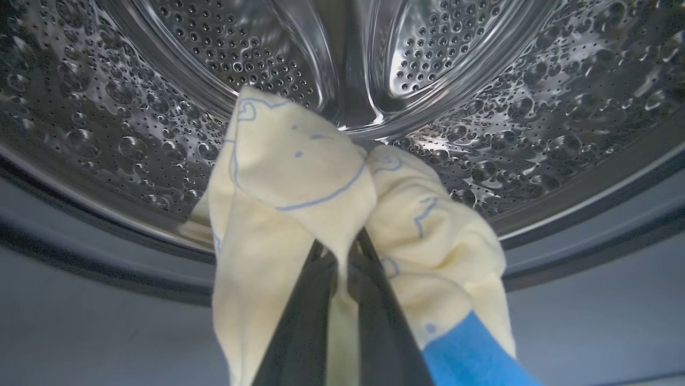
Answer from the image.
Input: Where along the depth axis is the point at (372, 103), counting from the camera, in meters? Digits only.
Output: 0.383
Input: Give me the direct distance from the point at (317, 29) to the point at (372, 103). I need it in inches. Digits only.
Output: 4.8
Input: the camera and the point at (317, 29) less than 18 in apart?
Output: Yes.
